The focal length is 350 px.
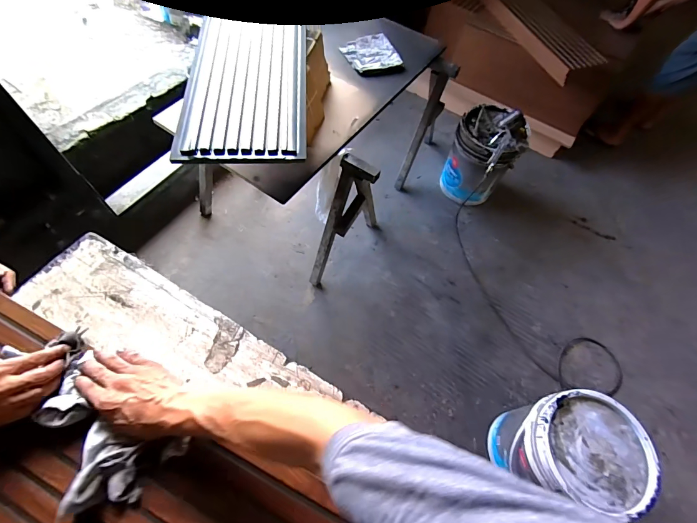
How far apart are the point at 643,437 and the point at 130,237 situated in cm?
186.9

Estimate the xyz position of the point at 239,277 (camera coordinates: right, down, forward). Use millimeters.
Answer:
(-465, 68, 1487)

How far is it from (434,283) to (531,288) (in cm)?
46.8

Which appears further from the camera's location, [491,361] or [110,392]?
[491,361]

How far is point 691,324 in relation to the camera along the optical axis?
5.316 ft

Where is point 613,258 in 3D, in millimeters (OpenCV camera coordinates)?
(1315, -17, 1730)

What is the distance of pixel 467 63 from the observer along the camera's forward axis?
189.6cm

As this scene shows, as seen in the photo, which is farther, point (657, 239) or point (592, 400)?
point (657, 239)

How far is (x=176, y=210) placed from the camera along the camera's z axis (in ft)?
5.10

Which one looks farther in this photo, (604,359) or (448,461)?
(604,359)

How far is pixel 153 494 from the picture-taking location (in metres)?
0.43

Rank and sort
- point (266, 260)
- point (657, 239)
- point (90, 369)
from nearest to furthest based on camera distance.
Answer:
point (90, 369) < point (266, 260) < point (657, 239)

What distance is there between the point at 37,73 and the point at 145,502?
7.272 feet

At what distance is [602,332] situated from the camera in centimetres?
151.8

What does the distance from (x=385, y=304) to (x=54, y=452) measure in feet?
3.86

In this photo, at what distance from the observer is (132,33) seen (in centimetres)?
203.7

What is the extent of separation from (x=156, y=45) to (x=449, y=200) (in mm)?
1892

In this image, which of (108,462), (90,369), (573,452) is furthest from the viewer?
(573,452)

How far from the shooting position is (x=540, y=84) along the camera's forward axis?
1.66 meters

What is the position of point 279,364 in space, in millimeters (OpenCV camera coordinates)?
(-106, 157, 532)

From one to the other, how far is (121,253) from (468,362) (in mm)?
1247

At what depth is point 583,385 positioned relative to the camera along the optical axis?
1.38 m

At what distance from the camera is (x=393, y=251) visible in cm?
159.4
